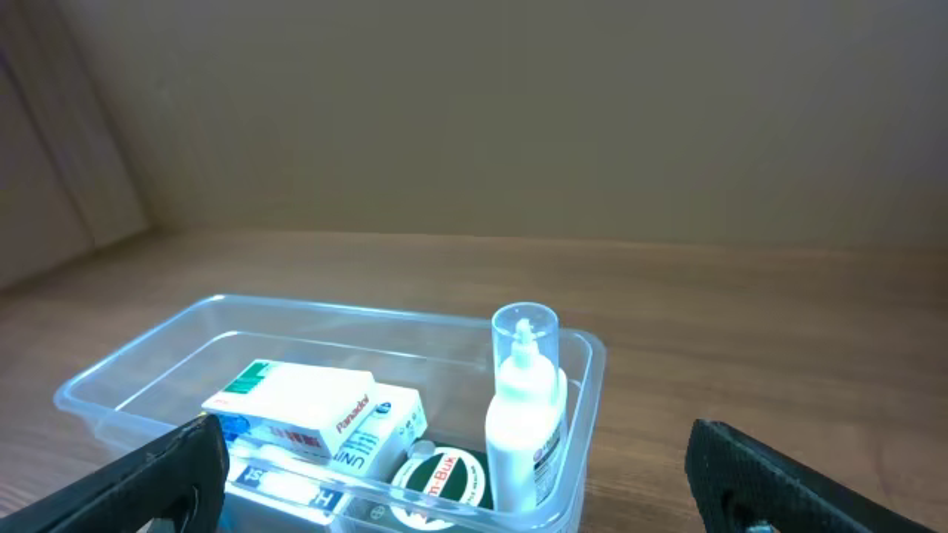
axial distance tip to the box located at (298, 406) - 16.6 cm
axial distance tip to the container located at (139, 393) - 19.3 cm
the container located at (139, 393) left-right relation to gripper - left
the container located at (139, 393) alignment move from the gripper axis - 23.3 cm left / 15.0 cm down
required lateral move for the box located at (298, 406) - left
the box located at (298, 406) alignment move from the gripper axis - 10.9 cm left / 13.7 cm down
